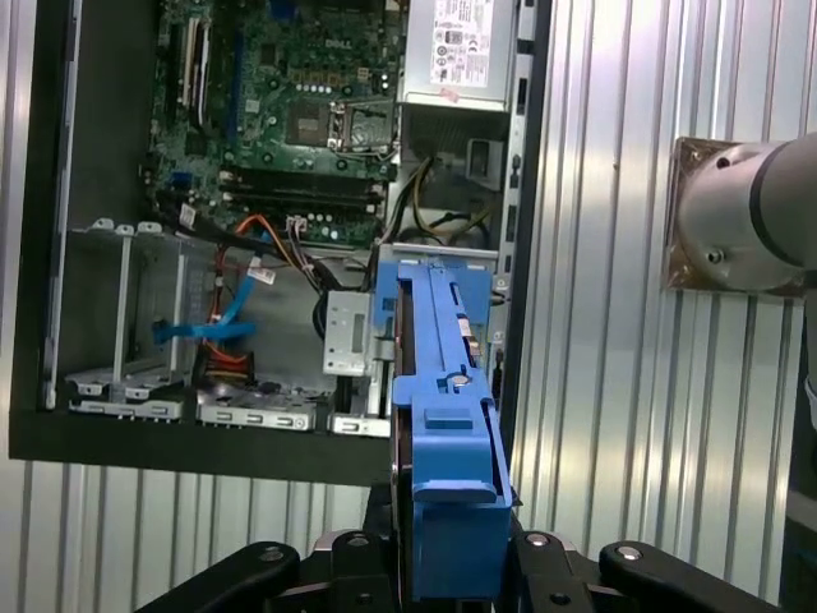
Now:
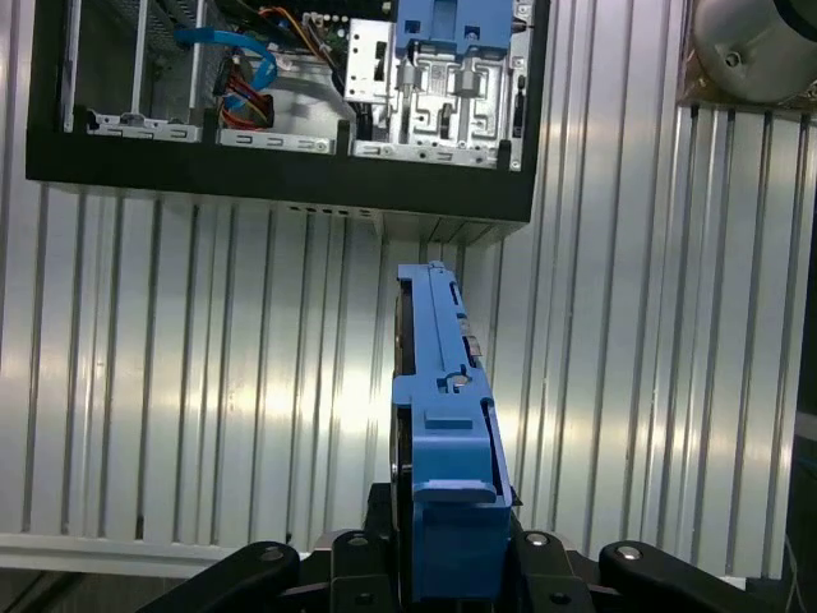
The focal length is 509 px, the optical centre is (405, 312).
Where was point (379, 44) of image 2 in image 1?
[357, 316]
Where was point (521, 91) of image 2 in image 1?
[499, 364]
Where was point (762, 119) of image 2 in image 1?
[746, 302]
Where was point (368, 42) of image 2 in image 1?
[346, 315]
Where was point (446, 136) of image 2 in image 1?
hidden
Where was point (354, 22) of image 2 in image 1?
[332, 294]
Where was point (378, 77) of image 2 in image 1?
[356, 349]
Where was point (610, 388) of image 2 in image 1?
hidden
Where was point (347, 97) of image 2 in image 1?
[326, 370]
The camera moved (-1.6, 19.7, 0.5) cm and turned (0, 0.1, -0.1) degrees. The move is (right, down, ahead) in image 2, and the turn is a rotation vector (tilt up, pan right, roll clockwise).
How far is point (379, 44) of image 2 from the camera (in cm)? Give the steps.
In image 1: (357, 316)
Lens distortion: small
Without the rotation = (357, 316) rotated by (0, -0.1, 0.1) degrees = (356, 316)
Shift in y = 316 - 44 = 272 px
Pixels from centre = 316 - 312 = 4 px
Depth = (focal length * move down - pixels from centre * move ahead) / shift = (509 * 19.7 - 4 * 0.5) / 272 = (10027.3 - 2) / 272 = 10025.3 / 272 = 36.9 cm
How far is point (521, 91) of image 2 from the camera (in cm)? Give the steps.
In image 1: (499, 364)
Lens distortion: small
Without the rotation = (499, 364) rotated by (0, -0.1, 0.1) degrees = (498, 364)
Shift in y = 364 - 91 = 273 px
Pixels from centre = 364 - 312 = 52 px
Depth = (focal length * move down - pixels from centre * move ahead) / shift = (509 * 19.7 - 52 * 0.5) / 273 = (10027.3 - 26) / 273 = 10001.3 / 273 = 36.6 cm
